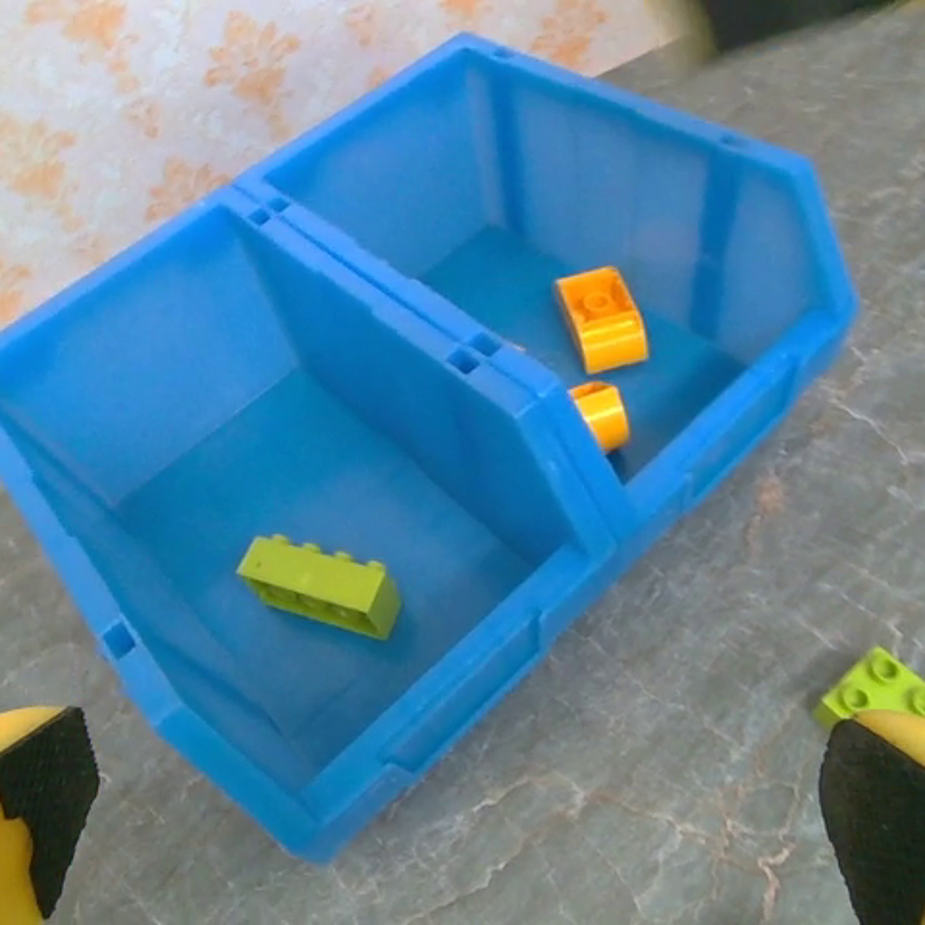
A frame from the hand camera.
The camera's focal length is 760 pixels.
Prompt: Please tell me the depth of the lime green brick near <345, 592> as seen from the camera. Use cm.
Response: Looks like 30.9cm.

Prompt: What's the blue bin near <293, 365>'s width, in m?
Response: The blue bin near <293, 365>: about 0.303m.

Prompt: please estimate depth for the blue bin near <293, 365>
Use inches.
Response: That's 16.7in.

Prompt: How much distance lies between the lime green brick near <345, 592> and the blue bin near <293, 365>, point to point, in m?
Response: Roughly 0.165m.

